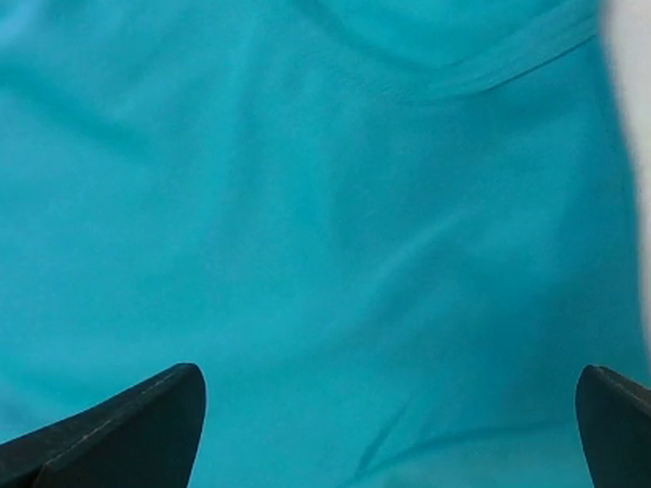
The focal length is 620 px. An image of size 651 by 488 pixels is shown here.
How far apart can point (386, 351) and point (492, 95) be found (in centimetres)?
9.9

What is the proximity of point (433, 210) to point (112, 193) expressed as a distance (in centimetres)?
14.8

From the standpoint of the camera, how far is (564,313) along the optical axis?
0.657ft

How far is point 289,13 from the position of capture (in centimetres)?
24.6

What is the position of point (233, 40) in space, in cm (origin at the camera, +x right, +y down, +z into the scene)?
(-3.6, -8.0, 25.7)

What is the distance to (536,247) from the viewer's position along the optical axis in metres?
0.204

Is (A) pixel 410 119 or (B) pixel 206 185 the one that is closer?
(A) pixel 410 119

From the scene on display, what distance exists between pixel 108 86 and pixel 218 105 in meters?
0.060

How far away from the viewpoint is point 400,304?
0.227 m

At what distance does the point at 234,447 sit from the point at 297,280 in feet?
0.254

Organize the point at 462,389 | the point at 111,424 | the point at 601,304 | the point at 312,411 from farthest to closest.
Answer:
the point at 312,411
the point at 462,389
the point at 601,304
the point at 111,424

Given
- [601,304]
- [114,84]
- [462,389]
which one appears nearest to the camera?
[601,304]

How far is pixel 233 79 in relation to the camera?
0.257 m

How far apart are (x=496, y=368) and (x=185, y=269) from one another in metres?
0.136

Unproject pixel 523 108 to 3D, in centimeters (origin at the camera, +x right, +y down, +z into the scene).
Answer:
(6.7, -4.5, 20.6)

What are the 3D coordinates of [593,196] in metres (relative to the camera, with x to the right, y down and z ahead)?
(0.087, -0.016, 0.196)

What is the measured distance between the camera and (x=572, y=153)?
0.199 metres

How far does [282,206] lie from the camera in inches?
9.77

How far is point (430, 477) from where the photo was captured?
0.220 meters

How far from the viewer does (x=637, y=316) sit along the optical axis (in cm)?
19.0

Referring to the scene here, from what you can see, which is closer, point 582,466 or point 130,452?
point 130,452

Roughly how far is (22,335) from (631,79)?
0.290 meters

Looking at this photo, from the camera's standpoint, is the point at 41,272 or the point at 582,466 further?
the point at 41,272
